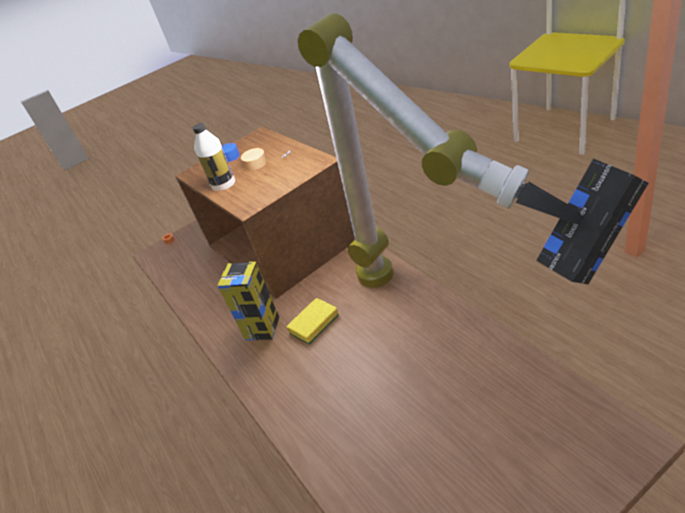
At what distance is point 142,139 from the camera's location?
445.4 centimetres

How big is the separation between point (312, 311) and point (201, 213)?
51.2 centimetres

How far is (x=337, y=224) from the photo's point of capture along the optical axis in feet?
4.940

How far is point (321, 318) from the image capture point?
4.387ft

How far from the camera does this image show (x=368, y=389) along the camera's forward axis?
3.888 feet

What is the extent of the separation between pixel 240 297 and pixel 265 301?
0.080 m

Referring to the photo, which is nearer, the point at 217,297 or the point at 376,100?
the point at 376,100

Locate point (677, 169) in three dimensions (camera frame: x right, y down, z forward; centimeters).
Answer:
(160.4, -41.6, 270.8)

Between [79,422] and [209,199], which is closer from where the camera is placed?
[209,199]

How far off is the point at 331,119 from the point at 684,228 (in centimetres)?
195.3

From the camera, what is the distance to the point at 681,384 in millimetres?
1875

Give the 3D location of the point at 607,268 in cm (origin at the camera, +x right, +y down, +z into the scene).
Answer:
(109.2, 5.1, 233.2)

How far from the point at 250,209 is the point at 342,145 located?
30.0 centimetres

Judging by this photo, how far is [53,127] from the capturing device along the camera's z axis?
4.171 m

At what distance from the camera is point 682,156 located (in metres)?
2.779

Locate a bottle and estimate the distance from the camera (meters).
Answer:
(212, 159), 1.386 meters

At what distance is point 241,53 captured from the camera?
5234 mm

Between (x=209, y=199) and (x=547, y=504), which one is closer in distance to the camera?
(x=547, y=504)
